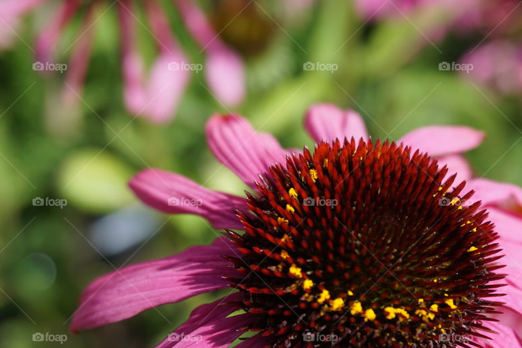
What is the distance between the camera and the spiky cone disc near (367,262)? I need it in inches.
The spiky cone disc near (367,262) sits about 3.7 inches away.

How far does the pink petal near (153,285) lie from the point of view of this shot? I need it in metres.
Close to 0.100 metres.

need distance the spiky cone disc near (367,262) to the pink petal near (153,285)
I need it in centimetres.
About 2.8 centimetres, straight-line.

